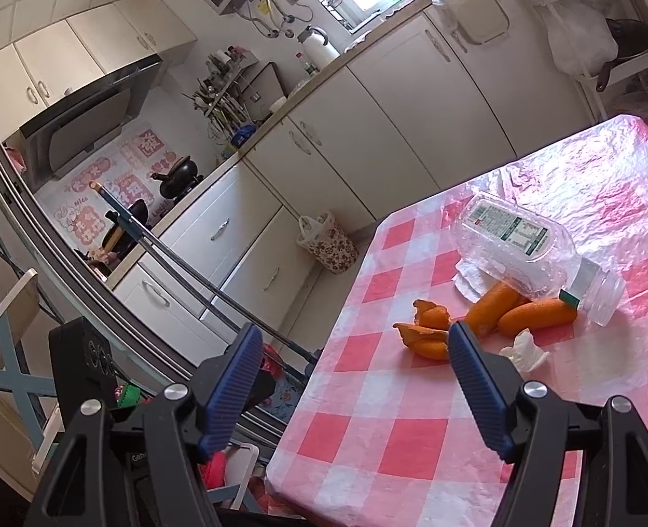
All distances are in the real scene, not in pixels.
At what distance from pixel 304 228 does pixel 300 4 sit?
49.37 inches

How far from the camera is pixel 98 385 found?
15.2 cm

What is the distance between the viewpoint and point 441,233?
43.4cm

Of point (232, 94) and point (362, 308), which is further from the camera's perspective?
point (232, 94)

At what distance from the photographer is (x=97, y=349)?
0.174m

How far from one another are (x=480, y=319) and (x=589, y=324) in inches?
4.01

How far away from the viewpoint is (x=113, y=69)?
1.190m

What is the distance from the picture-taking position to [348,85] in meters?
1.105

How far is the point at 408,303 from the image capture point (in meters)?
0.383

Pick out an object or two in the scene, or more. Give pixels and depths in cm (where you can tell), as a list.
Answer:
- empty clear plastic bottle [516, 242]
- crumpled white tissue [524, 351]: 20.6 cm
- floral lined bin [328, 242]: 151.0 cm

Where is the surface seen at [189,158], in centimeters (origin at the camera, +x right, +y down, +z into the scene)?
(-74.5, -55.5, 156.5)

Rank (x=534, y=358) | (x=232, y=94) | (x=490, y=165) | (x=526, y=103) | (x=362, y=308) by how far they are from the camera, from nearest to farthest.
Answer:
1. (x=534, y=358)
2. (x=362, y=308)
3. (x=526, y=103)
4. (x=490, y=165)
5. (x=232, y=94)

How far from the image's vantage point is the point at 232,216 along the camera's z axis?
144.0 cm

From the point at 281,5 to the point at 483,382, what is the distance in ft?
6.452

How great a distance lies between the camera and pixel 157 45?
1.429m

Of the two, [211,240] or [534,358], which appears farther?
[211,240]

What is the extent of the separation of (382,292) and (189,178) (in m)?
1.428

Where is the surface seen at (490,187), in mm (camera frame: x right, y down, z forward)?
(247, -112, 422)
